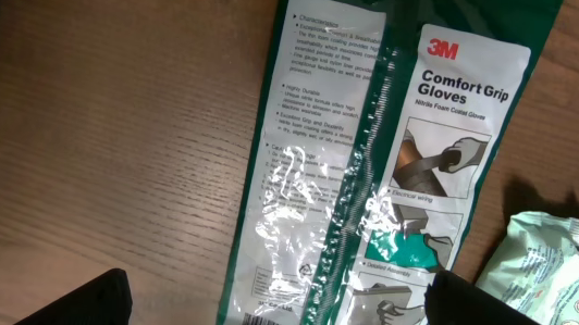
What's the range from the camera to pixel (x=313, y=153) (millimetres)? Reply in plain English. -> Pixel (x=313, y=153) lies at roughly 195 mm from the camera.
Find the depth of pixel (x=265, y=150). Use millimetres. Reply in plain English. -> From where the picture was taken, pixel (x=265, y=150) is about 198 mm away.
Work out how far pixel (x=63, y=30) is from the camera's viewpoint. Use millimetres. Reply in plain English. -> Pixel (x=63, y=30) lies at roughly 193 mm from the camera.
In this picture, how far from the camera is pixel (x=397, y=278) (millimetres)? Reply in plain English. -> The distance between the lens and pixel (x=397, y=278) is 211 mm.
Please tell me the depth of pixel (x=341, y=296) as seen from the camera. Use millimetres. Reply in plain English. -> In this image, the depth of pixel (x=341, y=296) is roughly 215 mm.
